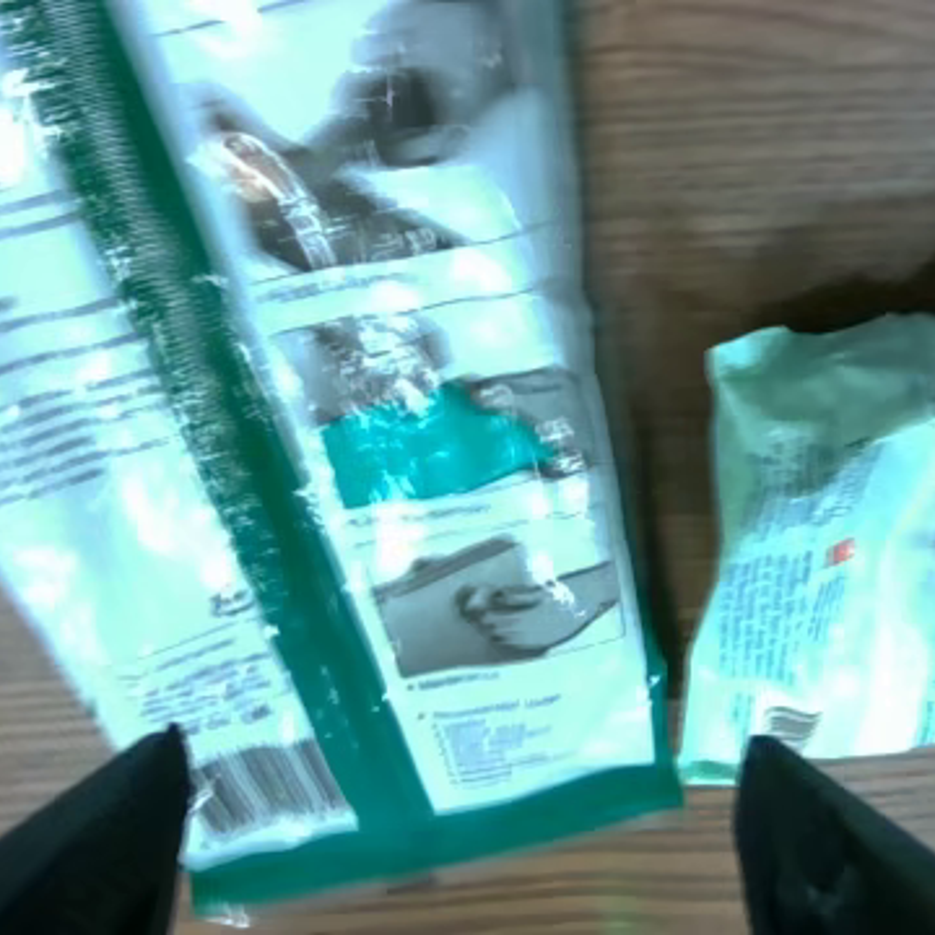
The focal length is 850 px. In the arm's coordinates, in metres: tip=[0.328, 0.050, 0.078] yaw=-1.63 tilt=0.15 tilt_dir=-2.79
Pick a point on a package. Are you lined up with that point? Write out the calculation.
Package: pixel (918, 429)
Where the gripper would land: (436, 397)
Gap right in the image ≈ 0.085 m
Gap up in the image ≈ 0.006 m (measured in the arm's xy plane; from this camera angle, the point appears below the landing spot)
Image right, in the arm's axes = (cos(yaw), sin(yaw)) = (cos(-1.63), sin(-1.63)) = (-0.059, -0.998)
Image up, in the arm's axes = (-sin(yaw), cos(yaw)) = (0.998, -0.059)
Move = gap right × image right + gap up × image up = 0.085 × (-0.059, -0.998) + 0.006 × (0.998, -0.059) = (0.001, -0.085) m
Goal = tip + move = (0.328, 0.050) + (0.001, -0.085) = (0.329, -0.035) m
Length of the move = √(0.001² + (-0.085)²) = 0.085 m
Lined up (within 0.02 m)? 0.085 ≥ 0.02, so no
